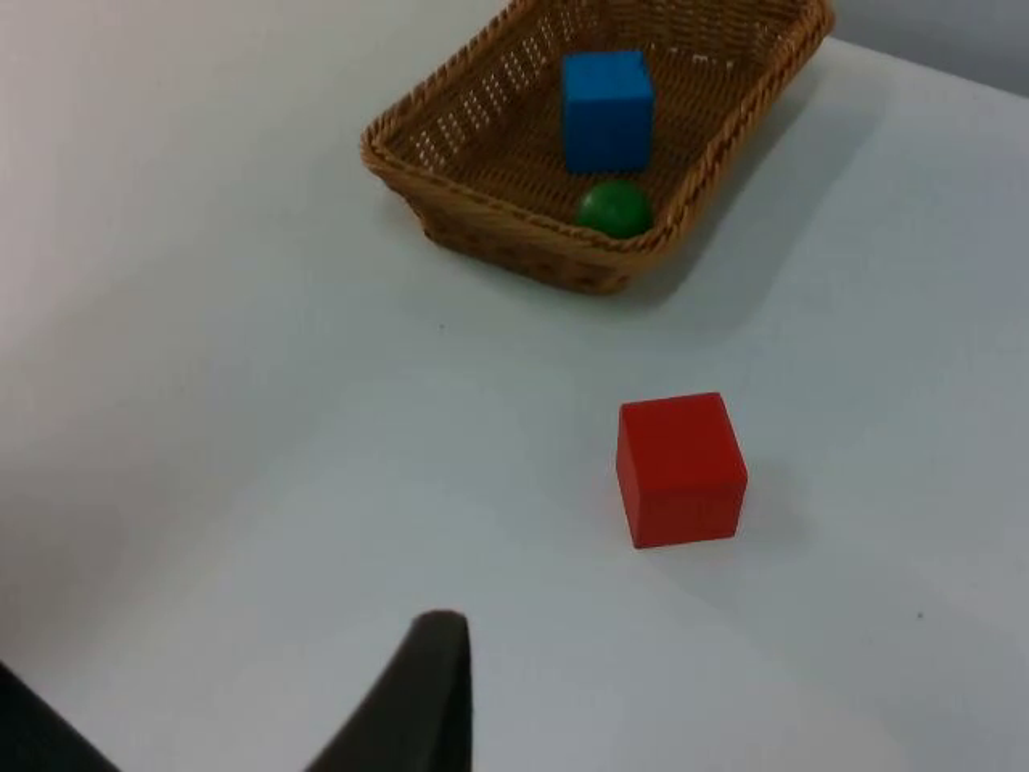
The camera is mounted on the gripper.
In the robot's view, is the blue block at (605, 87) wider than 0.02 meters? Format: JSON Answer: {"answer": true}
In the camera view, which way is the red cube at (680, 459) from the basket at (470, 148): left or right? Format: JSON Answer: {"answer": "right"}
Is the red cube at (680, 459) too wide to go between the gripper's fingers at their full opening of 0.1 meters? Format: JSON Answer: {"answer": false}
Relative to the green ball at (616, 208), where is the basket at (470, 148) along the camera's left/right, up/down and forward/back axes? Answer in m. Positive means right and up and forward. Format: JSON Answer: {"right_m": -0.082, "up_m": 0.056, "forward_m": 0.091}
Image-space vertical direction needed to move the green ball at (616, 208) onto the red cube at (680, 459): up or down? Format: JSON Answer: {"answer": "down"}
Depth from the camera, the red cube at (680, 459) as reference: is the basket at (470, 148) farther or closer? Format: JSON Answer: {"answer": "farther"}
